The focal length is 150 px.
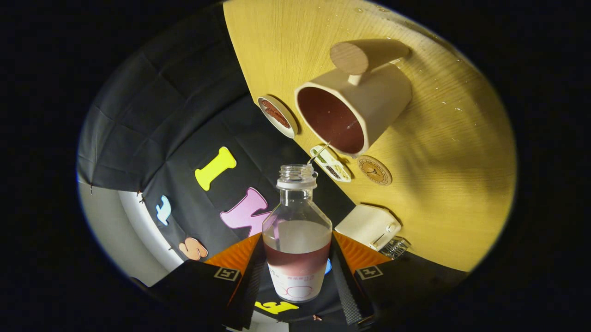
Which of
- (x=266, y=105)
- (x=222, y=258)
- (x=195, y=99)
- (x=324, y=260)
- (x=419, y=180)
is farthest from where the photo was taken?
(x=195, y=99)

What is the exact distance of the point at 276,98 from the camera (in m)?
0.42

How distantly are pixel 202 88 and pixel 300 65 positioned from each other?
2.493 feet

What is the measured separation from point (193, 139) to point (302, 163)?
0.75 m

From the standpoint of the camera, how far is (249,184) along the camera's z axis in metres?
0.75

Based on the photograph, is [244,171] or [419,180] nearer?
[419,180]

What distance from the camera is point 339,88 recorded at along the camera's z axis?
64mm

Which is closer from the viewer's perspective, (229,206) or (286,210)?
(286,210)

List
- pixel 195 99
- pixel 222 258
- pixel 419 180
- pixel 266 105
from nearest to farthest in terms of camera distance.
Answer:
1. pixel 222 258
2. pixel 419 180
3. pixel 266 105
4. pixel 195 99

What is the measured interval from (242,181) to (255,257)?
71.1 centimetres

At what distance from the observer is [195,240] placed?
28.46 inches

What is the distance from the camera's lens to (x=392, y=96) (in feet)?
0.25

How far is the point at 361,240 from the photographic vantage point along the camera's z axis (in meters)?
0.35

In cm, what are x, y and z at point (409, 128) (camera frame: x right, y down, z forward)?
(14.7, -6.7, 15.7)

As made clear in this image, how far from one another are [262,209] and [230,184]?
23.6 centimetres

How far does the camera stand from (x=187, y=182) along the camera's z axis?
77.1 centimetres

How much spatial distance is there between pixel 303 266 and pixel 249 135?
80.6 cm

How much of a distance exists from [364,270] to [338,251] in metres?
0.03

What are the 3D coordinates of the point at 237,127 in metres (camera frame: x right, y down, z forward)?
(-0.368, -0.301, 0.798)

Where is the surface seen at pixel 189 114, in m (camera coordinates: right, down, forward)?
(-0.686, -0.407, 0.685)

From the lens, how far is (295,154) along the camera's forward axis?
755mm

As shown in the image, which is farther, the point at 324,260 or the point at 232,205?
the point at 232,205

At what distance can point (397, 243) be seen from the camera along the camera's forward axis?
447mm
